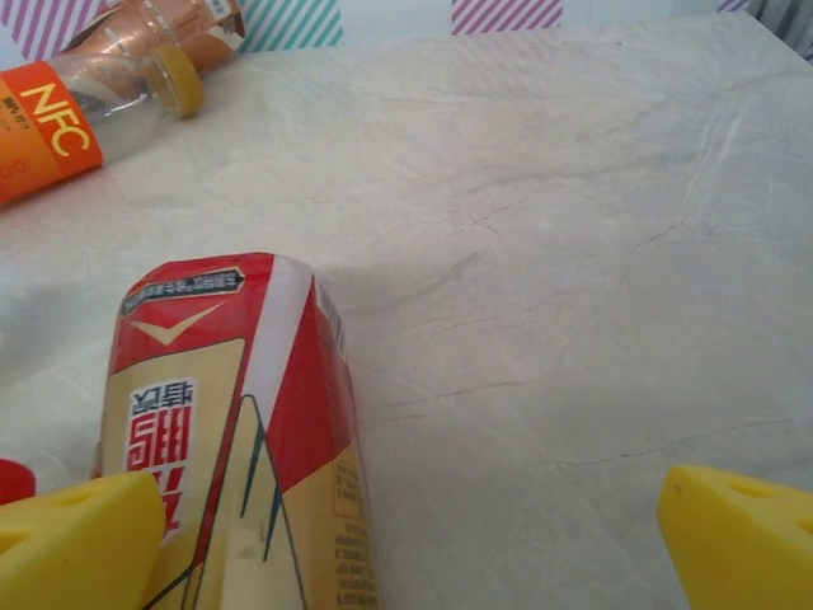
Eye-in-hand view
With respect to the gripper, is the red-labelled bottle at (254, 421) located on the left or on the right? Left, I think.
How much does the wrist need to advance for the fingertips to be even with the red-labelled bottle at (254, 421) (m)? 0.023 m or so.
